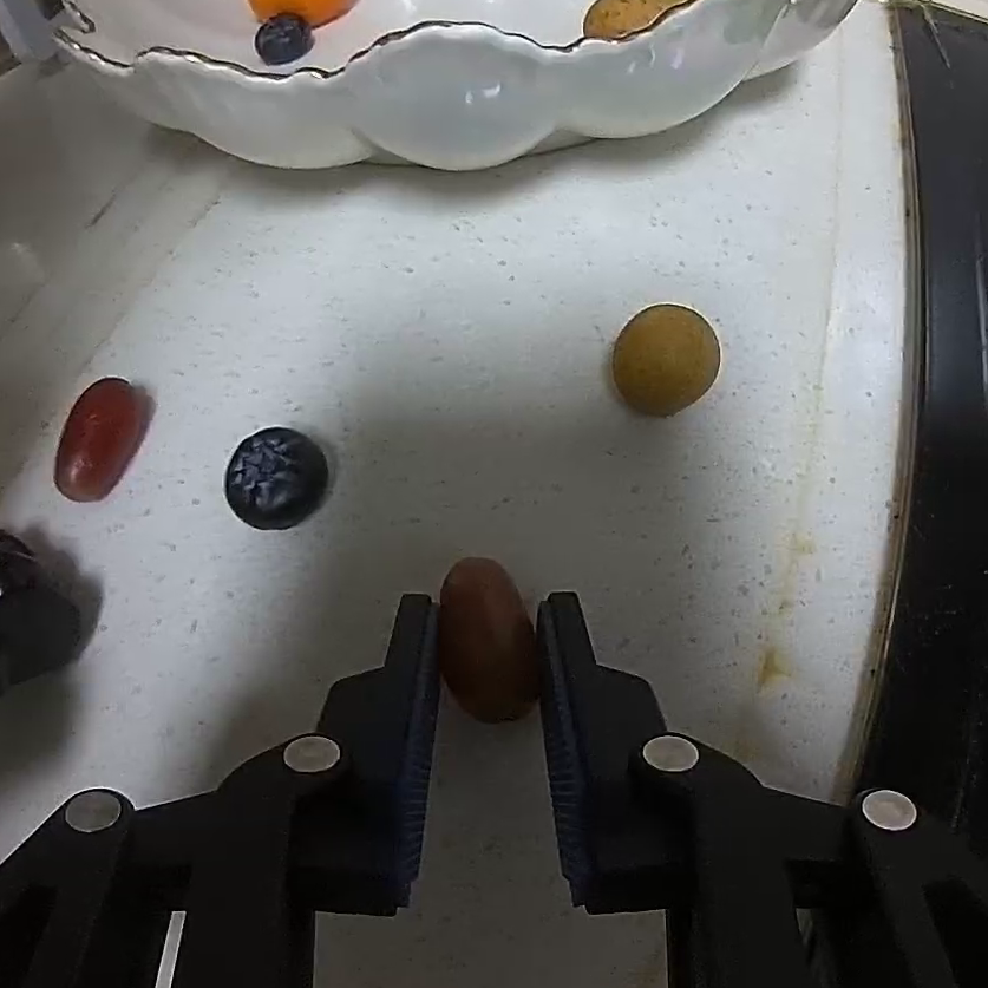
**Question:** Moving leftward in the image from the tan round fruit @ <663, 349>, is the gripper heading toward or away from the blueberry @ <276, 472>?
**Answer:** toward

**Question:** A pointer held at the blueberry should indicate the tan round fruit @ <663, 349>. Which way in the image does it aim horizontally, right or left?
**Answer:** right

